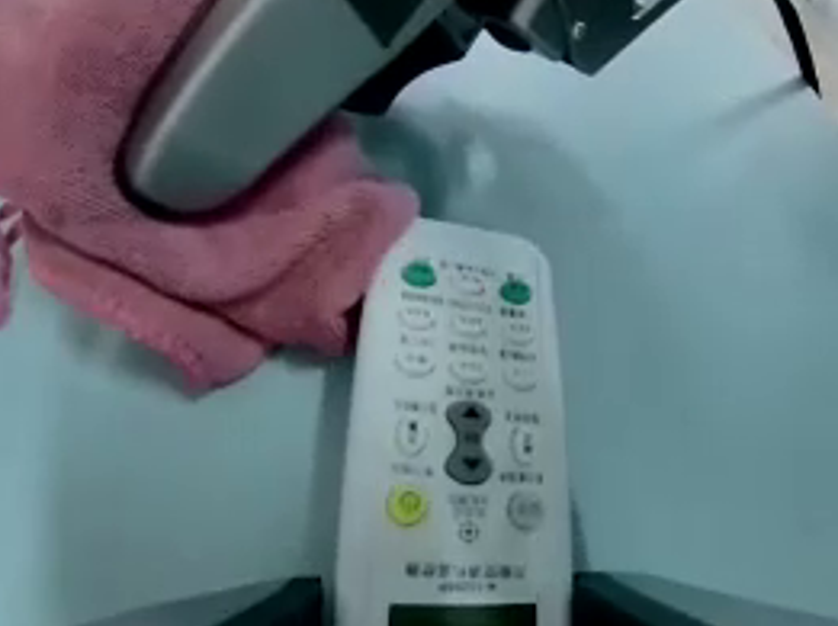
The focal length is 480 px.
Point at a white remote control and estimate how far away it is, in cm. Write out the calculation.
Position in the image: (460, 499)
Opposite edges: (339, 519), (570, 516)
Size in the image = √((570 - 339)² + (519 - 516)²) = 231 px
Actual size ≈ 4.8 cm
Distance from the camera = focal length · actual size / size in the image = 480 · 4.8 / 231 = 10.0 cm
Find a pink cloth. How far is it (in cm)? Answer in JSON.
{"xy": [49, 88], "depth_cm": 6.9}
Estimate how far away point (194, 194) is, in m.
0.089
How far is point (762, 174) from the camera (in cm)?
17.3
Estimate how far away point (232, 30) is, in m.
0.068
